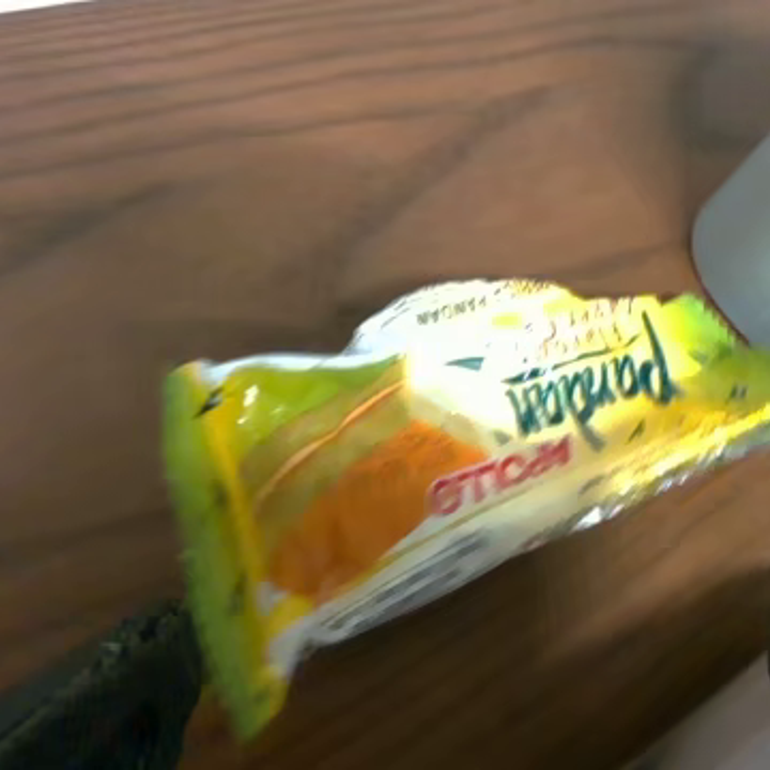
How far is the snack wrapper at <381, 463> from the tool's pointing line, up or down, in the wrist camera image? (Unit: cm)
up: 0.4cm
How much do the fingers need to go left or right to get in line with the snack wrapper at <381, 463>? (Unit: cm)
left: 1.7cm
What's the along-axis gap between the gripper tips and the snack wrapper at <381, 463>? (Unit: cm)
3.6cm
